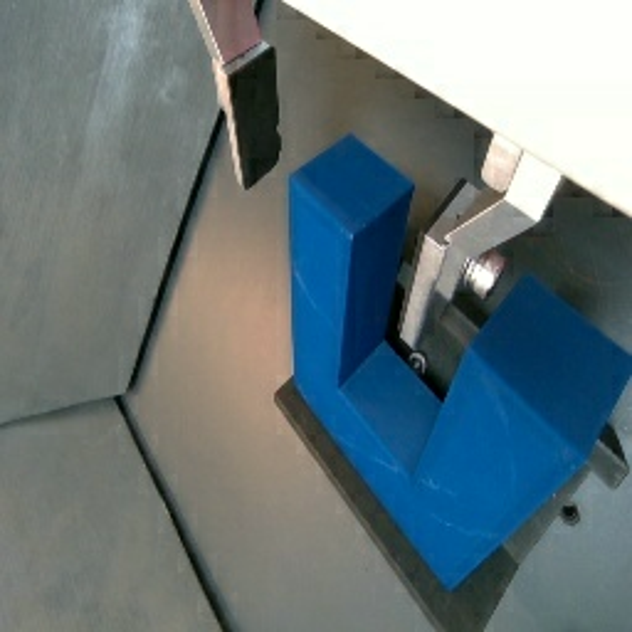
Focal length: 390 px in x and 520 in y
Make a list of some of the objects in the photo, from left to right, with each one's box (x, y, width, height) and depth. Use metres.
1. dark metal base plate: [274, 380, 244, 252], 0.157 m
2. blue U-shaped block: [289, 136, 343, 454], 0.088 m

